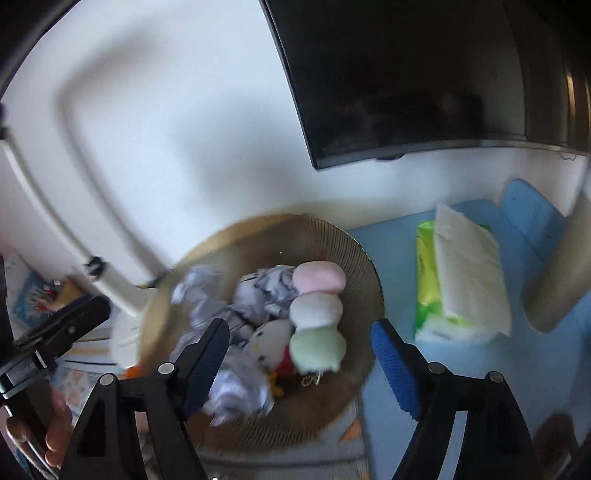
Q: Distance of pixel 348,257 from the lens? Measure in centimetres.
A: roughly 22.5 cm
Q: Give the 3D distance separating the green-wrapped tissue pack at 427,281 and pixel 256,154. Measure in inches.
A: roughly 9.0 in
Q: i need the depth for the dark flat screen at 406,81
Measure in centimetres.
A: roughly 11.0 cm
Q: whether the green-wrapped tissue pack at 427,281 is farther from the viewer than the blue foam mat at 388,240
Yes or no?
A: no
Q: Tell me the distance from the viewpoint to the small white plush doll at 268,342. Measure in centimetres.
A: roughly 19.9 cm
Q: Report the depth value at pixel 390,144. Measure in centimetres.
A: roughly 14.9 cm
